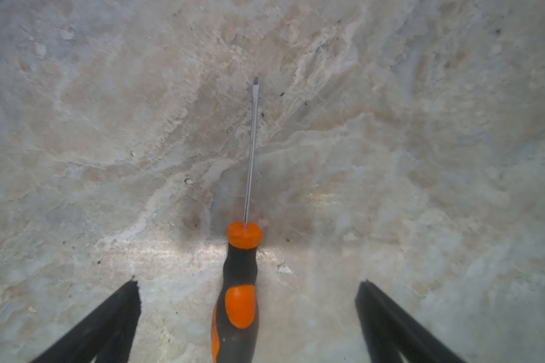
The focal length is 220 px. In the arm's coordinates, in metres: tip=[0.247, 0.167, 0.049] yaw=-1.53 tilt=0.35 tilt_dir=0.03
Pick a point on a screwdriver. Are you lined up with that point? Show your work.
Screwdriver: at (236, 312)
Spot straight below the gripper: (249, 261)
Offset right in the image ~ -0.007 m
Offset up in the image ~ -0.021 m
Image right, in the arm's axes = (cos(yaw), sin(yaw)) = (cos(-1.53), sin(-1.53)) = (0.041, -0.999)
Image up, in the arm's axes = (-sin(yaw), cos(yaw)) = (0.999, 0.041)
Move = offset right * image right + offset up * image up = -0.007 * (0.041, -0.999) + (-0.021) * (0.999, 0.041) = (-0.021, 0.006) m
Target = tip + move = (0.247, 0.167) + (-0.021, 0.006) = (0.226, 0.173) m
Distance to move = sqrt((-0.021)**2 + 0.006**2) = 0.022 m
Lined up (within 0.02 m)? 0.022 >= 0.02, so no
